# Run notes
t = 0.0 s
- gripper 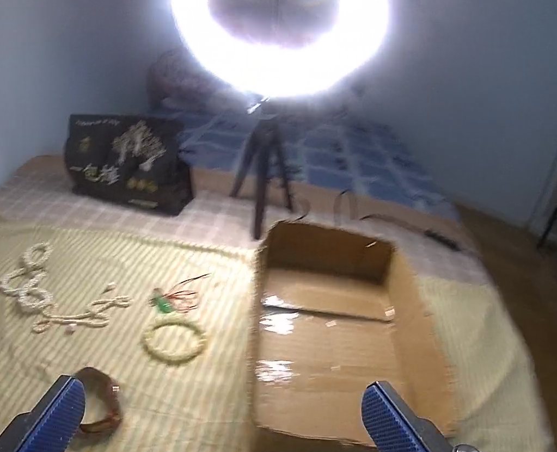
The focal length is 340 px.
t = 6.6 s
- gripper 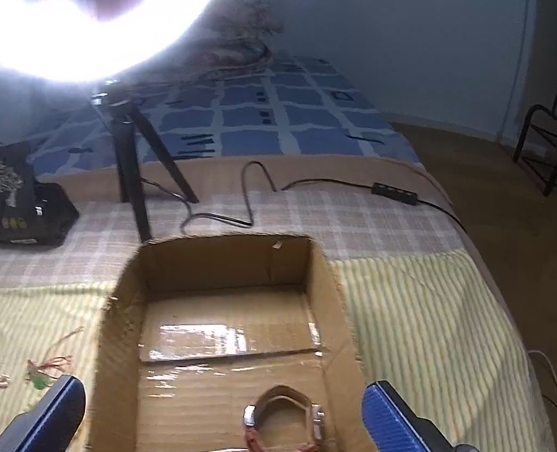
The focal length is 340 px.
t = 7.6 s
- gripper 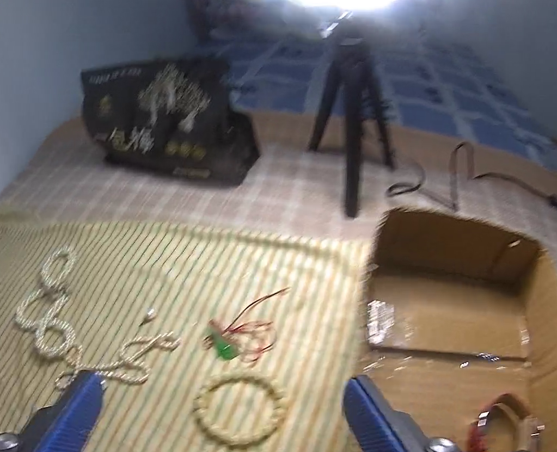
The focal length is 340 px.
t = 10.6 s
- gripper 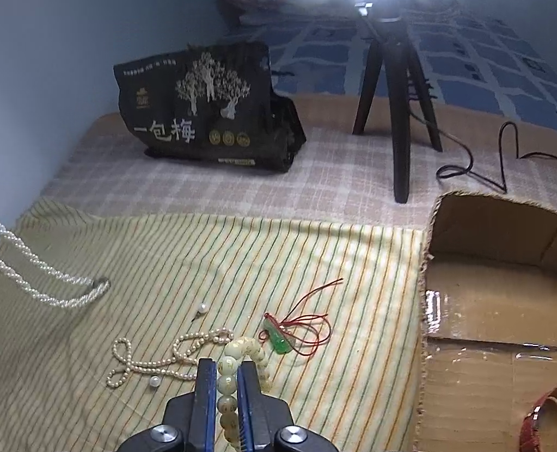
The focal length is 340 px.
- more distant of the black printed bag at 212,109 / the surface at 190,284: black printed bag at 212,109
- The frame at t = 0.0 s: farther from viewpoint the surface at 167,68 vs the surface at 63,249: surface at 167,68
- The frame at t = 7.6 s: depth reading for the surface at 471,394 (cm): 20.0
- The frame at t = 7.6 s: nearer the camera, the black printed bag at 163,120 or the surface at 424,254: surface at 424,254
